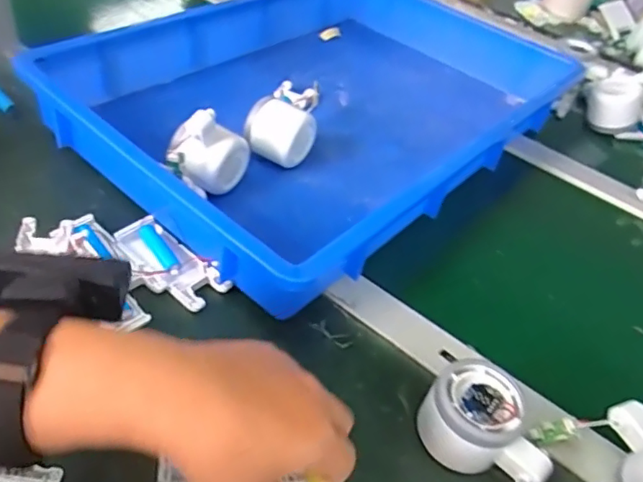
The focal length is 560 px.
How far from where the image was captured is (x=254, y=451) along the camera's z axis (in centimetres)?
25.7

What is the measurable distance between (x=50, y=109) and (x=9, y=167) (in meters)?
0.085

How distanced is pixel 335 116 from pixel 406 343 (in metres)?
0.301

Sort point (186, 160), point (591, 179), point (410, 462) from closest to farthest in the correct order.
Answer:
point (410, 462), point (186, 160), point (591, 179)

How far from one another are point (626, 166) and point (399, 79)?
0.319 m

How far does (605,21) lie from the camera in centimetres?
101.6

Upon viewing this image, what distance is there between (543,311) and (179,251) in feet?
1.147

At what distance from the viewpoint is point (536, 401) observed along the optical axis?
1.354ft

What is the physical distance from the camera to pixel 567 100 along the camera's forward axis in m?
0.792

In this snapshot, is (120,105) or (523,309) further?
(120,105)

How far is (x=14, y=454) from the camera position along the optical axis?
23.2 cm

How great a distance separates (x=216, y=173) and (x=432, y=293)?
0.215 m

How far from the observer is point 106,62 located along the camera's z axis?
0.566 metres

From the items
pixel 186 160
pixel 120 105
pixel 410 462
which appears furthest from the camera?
pixel 120 105

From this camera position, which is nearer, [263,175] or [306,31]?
[263,175]

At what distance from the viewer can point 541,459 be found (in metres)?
0.364

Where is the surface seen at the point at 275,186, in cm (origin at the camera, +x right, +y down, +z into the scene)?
(-4.6, -5.4, 55.2)

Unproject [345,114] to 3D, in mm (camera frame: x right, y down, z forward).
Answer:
(28, -147, 653)

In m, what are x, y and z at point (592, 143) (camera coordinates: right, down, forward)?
(0.362, -0.131, 0.776)

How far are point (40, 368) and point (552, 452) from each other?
1.105ft

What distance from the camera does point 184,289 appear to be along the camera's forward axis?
434 mm

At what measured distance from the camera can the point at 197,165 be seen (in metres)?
0.468
